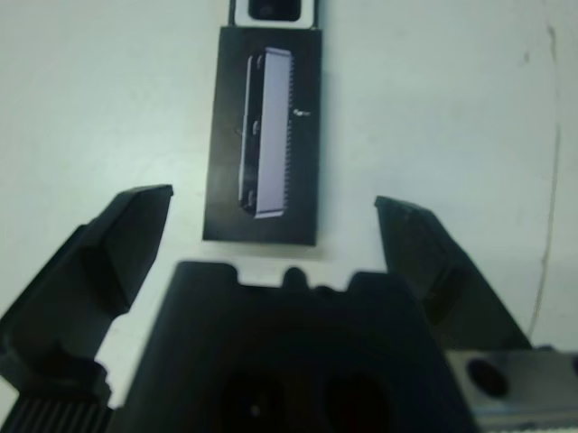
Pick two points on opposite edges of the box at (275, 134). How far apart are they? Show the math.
Real size ≈ 5.2 cm
Endpoints: (211, 131), (318, 137)
Size in the image = sqrt((318 - 211)^2 + (137 - 131)^2) = 107 px
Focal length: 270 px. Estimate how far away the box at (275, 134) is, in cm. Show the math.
Depth = focal length * real size / size in the image = 270 * 5.2 / 107 = 13.1 cm
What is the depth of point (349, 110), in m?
0.157
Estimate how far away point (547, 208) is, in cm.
14.7
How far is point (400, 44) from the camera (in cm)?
16.2
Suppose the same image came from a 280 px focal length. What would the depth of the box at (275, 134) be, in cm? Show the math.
Depth = focal length * real size / size in the image = 280 * 5.2 / 107 = 13.6 cm
